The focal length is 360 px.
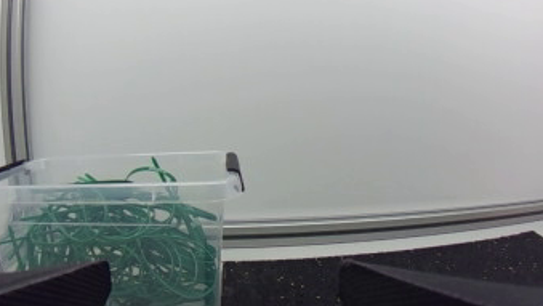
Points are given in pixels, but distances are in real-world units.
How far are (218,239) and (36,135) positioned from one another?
47.3 centimetres

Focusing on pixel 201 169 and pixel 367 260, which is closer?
pixel 201 169

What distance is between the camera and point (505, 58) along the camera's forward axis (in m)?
0.656

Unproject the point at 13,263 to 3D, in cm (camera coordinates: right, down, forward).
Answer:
(-26.4, 11.3, 29.3)

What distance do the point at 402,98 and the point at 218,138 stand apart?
343mm

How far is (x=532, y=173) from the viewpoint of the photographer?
710mm

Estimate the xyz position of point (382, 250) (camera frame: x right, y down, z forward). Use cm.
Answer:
(18.7, 15.9, 57.2)

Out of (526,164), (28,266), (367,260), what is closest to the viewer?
(28,266)

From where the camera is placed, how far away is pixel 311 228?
610 millimetres

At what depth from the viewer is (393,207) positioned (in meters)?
0.670

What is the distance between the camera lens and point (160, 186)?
0.924 ft

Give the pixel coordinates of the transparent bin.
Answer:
[111,175]

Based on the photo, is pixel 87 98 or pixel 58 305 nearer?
pixel 58 305

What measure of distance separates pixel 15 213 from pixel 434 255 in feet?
1.851

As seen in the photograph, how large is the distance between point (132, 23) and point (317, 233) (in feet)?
1.577

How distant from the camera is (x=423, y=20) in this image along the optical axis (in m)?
0.621

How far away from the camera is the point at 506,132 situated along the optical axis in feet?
2.237

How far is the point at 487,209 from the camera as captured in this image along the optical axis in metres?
0.670
